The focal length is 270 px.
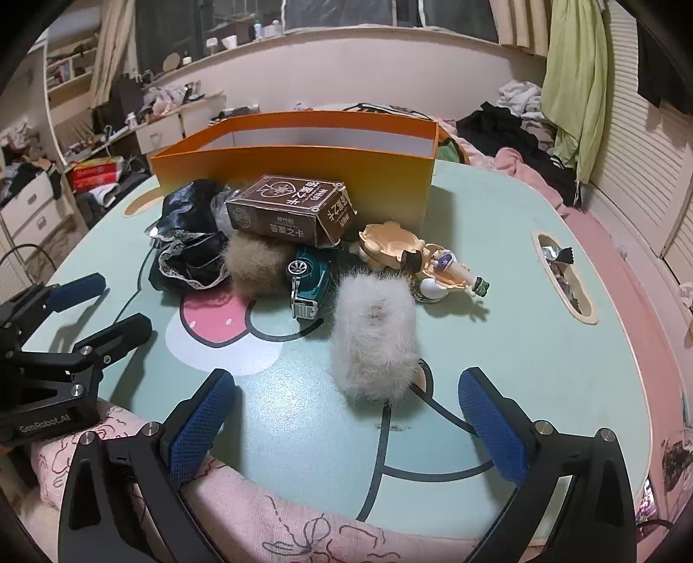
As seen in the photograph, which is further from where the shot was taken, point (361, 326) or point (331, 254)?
point (331, 254)

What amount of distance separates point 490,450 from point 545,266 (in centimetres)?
16.4

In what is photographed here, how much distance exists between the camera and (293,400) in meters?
0.11

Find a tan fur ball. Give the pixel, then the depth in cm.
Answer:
(258, 266), 13.1 cm

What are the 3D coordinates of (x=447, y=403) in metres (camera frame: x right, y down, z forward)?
(0.046, 0.050, 0.108)

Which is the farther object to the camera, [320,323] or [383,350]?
[320,323]

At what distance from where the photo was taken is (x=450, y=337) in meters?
0.13

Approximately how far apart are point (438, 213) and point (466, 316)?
0.11 meters

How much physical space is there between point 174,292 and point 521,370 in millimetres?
213

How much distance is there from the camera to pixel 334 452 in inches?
3.76

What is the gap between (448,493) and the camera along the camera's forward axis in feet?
0.26

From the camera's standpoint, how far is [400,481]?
8.5 centimetres

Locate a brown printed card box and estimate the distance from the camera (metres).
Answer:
[288,208], 0.124 metres

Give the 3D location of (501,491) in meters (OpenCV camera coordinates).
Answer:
(0.067, 0.084, 0.074)

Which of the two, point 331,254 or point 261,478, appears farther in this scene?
point 331,254

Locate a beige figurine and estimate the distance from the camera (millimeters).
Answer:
[400, 248], 141 millimeters

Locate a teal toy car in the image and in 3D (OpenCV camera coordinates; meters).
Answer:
(309, 277), at (-0.016, -0.007, 0.122)

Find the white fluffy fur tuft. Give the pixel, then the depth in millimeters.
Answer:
(375, 338), 89 millimeters

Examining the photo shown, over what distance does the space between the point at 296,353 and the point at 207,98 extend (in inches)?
65.78

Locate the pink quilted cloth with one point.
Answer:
[260, 511]

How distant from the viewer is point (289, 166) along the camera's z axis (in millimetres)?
150

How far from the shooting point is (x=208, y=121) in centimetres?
116.2

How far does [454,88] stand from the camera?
98.1 cm
